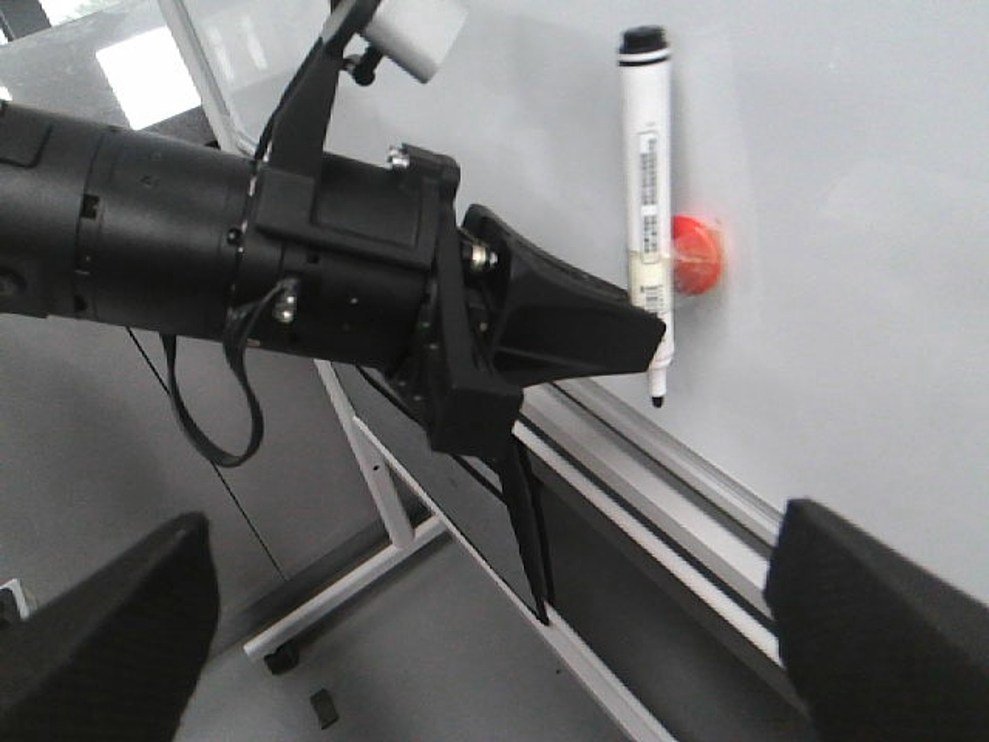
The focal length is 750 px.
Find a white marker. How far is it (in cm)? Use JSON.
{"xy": [643, 57], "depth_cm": 23.4}
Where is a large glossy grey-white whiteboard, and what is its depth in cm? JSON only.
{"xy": [832, 119], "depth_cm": 20.8}
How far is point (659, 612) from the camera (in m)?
0.51
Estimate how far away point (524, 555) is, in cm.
67.5
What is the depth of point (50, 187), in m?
0.19
